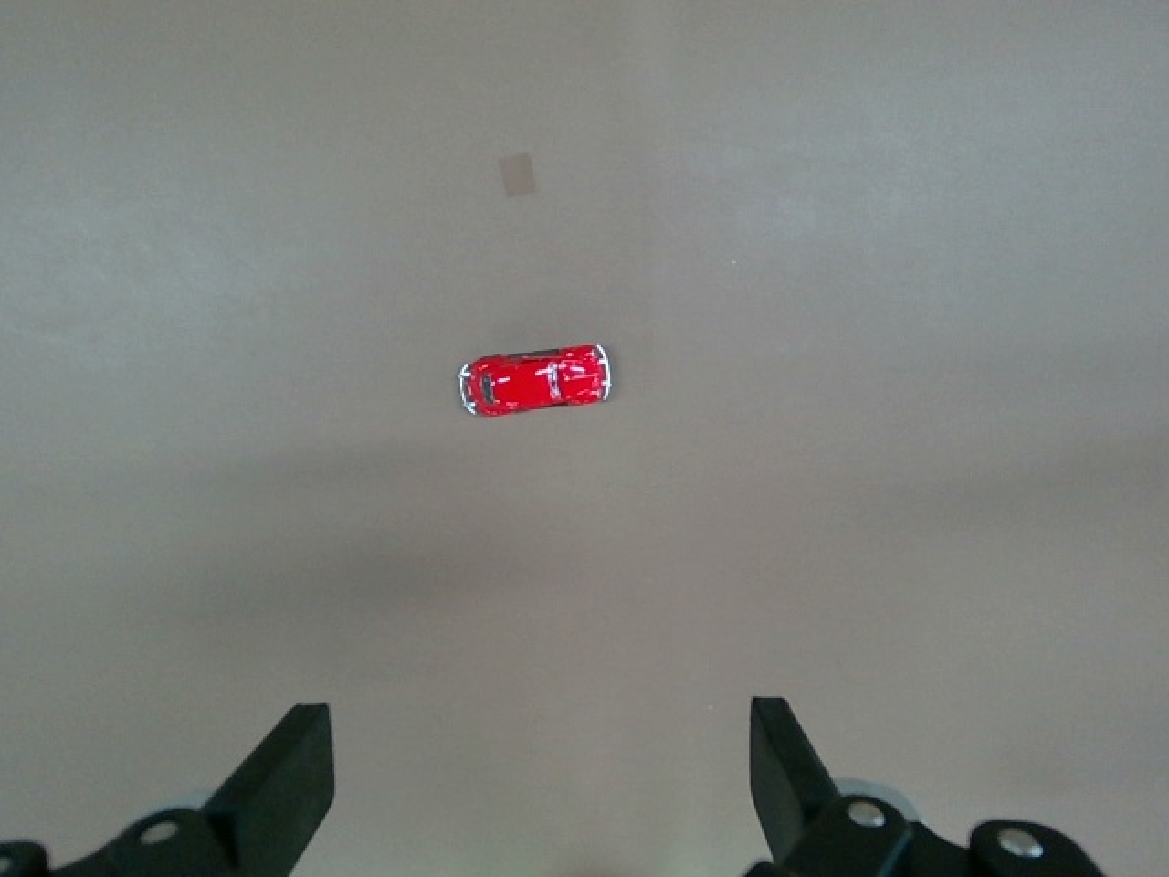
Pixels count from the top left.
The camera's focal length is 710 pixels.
> Depth estimate for the red beetle toy at x=534, y=382, please. Use millimeters.
539 mm
> How wide is the red beetle toy at x=534, y=382 from the gripper's point of view? Use millimeters.
42 mm
> how big is the red beetle toy at x=534, y=382 lengthwise
Use millimeters.
122 mm
